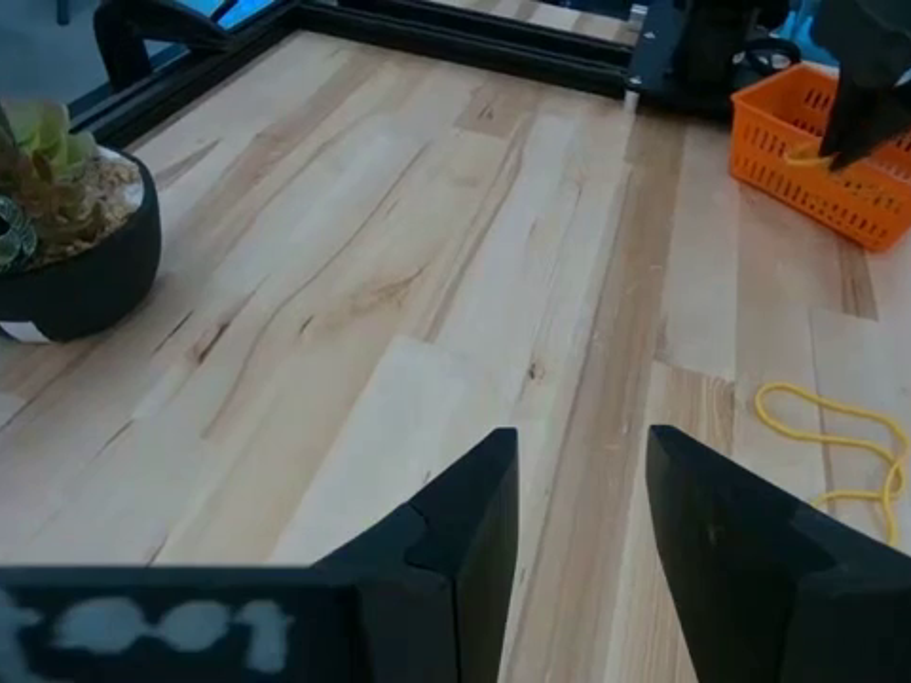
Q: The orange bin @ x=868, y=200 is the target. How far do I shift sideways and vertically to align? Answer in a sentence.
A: In its own frame, the gripper should go toward the orange bin @ x=868, y=200 by 8.1 inches right and 0.4 inches up.
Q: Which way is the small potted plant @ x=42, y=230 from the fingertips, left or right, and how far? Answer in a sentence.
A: The horizontal offset in the image from the tool tip to the small potted plant @ x=42, y=230 is 8.1 inches left.
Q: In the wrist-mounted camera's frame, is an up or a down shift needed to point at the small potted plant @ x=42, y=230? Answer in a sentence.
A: To point straight at the small potted plant @ x=42, y=230, the robot's hand shifts in its camera picture up.
